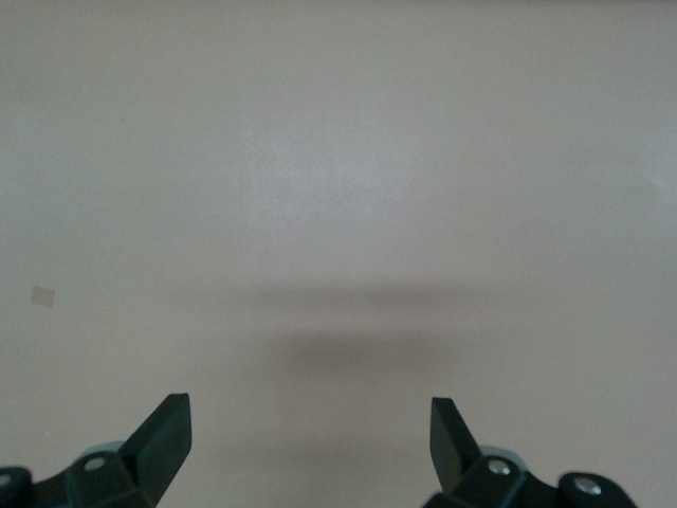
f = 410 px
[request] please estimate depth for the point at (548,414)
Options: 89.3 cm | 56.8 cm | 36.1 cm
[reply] 56.8 cm
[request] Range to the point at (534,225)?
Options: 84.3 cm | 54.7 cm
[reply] 54.7 cm
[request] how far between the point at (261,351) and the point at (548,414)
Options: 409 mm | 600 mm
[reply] 409 mm
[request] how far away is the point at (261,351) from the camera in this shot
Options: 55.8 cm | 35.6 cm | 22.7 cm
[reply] 55.8 cm
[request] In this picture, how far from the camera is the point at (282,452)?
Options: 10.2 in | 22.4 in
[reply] 22.4 in
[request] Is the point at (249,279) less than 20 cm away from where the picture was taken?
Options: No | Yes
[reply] No
